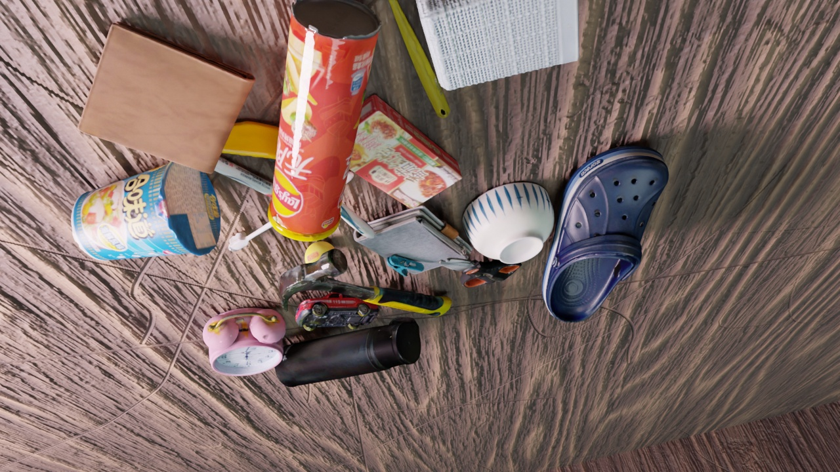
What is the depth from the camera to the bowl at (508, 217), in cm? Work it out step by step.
Opposite edges: (462, 223), (554, 223)
Actual size across the line of sight ≈ 11.7 cm
Size in the image = 554 - 462 = 92 px
Focal length ≈ 600 px
Distance from the camera = focal length * actual size / size in the image = 600 * 11.7 / 92 = 76.3 cm
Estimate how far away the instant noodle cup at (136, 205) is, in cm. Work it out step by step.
Opposite edges: (71, 216), (220, 209)
Actual size across the line of sight ≈ 14.6 cm
Size in the image = sqrt((220 - 71)^2 + (216 - 209)^2) = 149 px
Distance from the camera = focal length * actual size / size in the image = 600 * 14.6 / 149 = 58.8 cm
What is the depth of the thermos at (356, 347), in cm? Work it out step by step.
Opposite edges: (275, 371), (420, 337)
Actual size across the line of sight ≈ 22.5 cm
Size in the image = sqrt((420 - 275)^2 + (371 - 337)^2) = 149 px
Distance from the camera = focal length * actual size / size in the image = 600 * 22.5 / 149 = 90.6 cm
